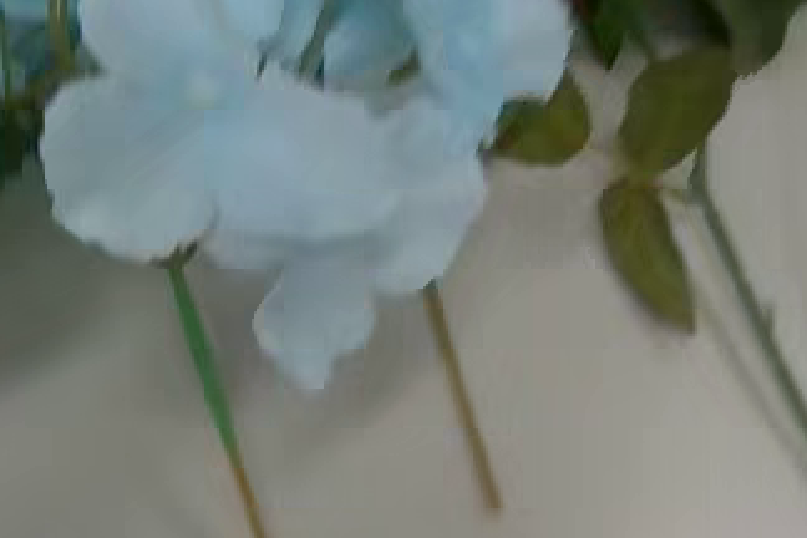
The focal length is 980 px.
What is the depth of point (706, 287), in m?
0.36
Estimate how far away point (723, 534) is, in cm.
34.6
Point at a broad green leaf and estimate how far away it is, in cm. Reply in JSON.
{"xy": [638, 232], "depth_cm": 34.0}
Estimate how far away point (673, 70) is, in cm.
30.1
